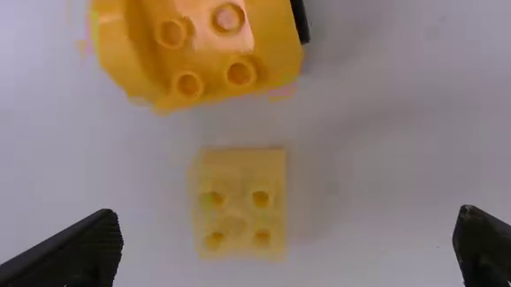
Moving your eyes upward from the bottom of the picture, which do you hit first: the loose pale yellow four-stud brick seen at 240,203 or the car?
the loose pale yellow four-stud brick

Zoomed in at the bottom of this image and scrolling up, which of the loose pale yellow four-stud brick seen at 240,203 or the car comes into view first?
the loose pale yellow four-stud brick

